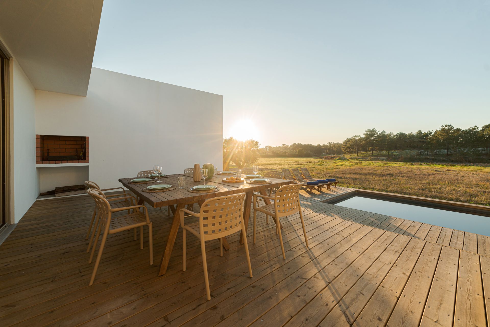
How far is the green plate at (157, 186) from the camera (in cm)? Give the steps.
Opposite edges: (146, 188), (171, 185)
True size ≈ 30.5 cm
Size in pixels = √((171 - 146)² + (188 - 185)²) = 25 px
Focal length ≈ 200 px
Distance from the camera = focal length · true size / size in pixels = 200 · 30.5 / 25 = 244.0 cm
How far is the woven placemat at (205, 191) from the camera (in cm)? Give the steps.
Opposite edges: (187, 190), (219, 189)
True size ≈ 35.4 cm
Size in pixels = √((219 - 187)² + (190 - 189)²) = 32 px
Distance from the camera = focal length · true size / size in pixels = 200 · 35.4 / 32 = 221.2 cm
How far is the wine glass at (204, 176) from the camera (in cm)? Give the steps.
Opposite edges: (204, 168), (204, 184)
True size ≈ 21.2 cm
Size in pixels = 184 - 168 = 16 px
Distance from the camera = focal length · true size / size in pixels = 200 · 21.2 / 16 = 265.0 cm
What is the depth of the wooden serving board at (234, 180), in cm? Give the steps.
Opposite edges: (222, 179), (244, 179)
True size ≈ 32.4 cm
Size in pixels = 244 - 222 = 22 px
Distance from the camera = focal length · true size / size in pixels = 200 · 32.4 / 22 = 294.5 cm
